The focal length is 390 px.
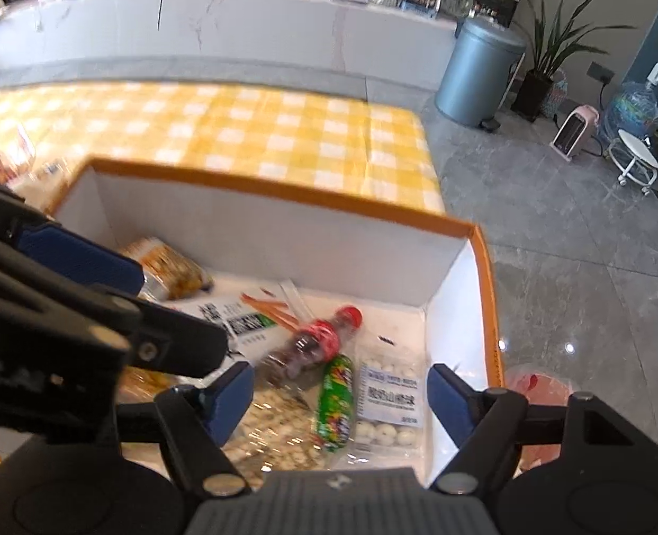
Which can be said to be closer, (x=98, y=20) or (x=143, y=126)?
(x=143, y=126)

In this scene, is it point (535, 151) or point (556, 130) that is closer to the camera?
point (535, 151)

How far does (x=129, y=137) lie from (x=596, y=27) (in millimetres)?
1905

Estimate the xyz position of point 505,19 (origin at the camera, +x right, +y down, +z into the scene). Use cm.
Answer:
(77.7, -111.3, 139.8)

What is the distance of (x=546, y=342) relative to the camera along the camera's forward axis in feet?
2.835

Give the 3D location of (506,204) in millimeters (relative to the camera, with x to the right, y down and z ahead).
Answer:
(557, -202, 1159)

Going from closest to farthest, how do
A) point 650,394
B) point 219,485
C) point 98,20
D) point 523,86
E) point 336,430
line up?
point 219,485 < point 336,430 < point 650,394 < point 98,20 < point 523,86

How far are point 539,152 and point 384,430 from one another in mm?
1516

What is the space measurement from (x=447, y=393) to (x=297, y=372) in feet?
0.567

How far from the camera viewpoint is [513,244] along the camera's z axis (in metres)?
1.050

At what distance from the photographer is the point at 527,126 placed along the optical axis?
1.524 m

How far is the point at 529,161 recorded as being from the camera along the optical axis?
53.12 inches

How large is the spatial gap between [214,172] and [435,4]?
1530mm

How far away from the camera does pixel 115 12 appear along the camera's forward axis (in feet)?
3.940

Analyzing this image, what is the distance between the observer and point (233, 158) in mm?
442

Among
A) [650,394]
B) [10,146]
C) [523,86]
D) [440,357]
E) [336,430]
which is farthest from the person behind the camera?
[523,86]

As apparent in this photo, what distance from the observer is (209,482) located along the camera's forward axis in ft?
0.185

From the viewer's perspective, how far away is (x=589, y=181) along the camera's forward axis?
136.0 centimetres

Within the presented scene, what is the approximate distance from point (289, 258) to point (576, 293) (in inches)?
38.84

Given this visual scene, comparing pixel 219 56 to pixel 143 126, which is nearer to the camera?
pixel 143 126

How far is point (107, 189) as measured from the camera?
0.269m

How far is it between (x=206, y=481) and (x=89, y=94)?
2.109 ft

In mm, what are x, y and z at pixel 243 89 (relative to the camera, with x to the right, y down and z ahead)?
(-128, -264, 542)
